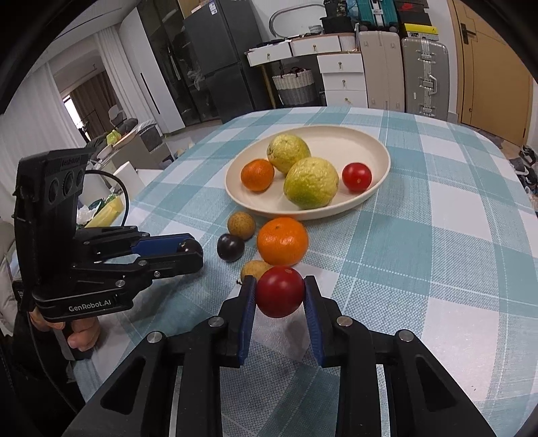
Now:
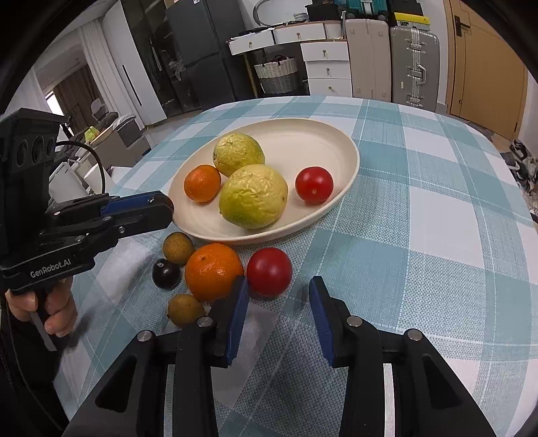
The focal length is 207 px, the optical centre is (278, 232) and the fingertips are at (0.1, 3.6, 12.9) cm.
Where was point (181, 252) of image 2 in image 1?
[247, 227]
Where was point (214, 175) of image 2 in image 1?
[270, 168]
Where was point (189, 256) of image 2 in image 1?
[255, 230]
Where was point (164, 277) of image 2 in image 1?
[229, 250]
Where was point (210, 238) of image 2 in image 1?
[280, 212]
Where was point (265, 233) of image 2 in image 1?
[324, 209]
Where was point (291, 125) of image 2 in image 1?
[328, 131]
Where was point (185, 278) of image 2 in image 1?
[257, 247]
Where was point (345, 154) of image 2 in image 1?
[377, 155]
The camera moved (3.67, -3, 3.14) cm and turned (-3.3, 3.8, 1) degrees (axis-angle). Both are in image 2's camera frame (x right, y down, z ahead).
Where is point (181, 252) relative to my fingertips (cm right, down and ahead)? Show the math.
Match in image 1: (247, 227)
Lens distortion: too large to triangulate
Estimated depth ≈ 14.9 cm
Right of the camera ≈ -7.6 cm
Down from the camera ≈ 1.6 cm
From the fingertips = (right, down, depth) − fingertips = (-7.6, 1.6, 14.9) − (0.1, 3.6, 12.9) = (-7.7, -2.0, 2.0) cm
Between the fingers? no
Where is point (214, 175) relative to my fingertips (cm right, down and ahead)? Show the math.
Match in image 1: (270, 168)
Lens distortion: too large to triangulate
Estimated depth ≈ 18.8 cm
Right of the camera ≈ -6.2 cm
Down from the camera ≈ -5.5 cm
From the fingertips = (right, down, depth) − fingertips = (-6.2, -5.5, 18.8) − (0.1, 3.6, 12.9) = (-6.3, -9.1, 5.9) cm
Between the fingers? no
